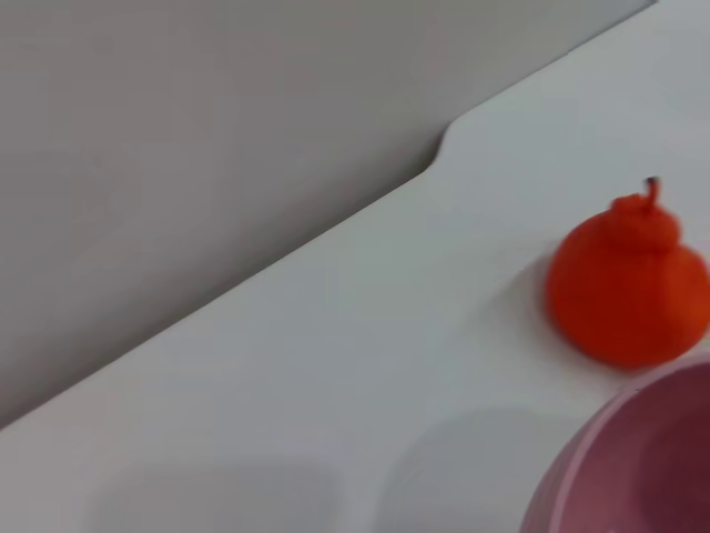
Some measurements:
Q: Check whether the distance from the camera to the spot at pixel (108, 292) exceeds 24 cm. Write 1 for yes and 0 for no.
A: 1
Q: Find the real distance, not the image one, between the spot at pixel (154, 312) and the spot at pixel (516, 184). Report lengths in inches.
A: Approx. 9.4 in.
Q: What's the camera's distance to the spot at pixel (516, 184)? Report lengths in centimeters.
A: Approx. 44.0 cm.
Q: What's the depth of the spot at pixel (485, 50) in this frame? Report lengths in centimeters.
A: Approx. 45.2 cm.
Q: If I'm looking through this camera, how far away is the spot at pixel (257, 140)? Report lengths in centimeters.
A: Approx. 35.6 cm.
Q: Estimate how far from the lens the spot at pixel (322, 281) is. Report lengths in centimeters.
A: Approx. 38.5 cm.
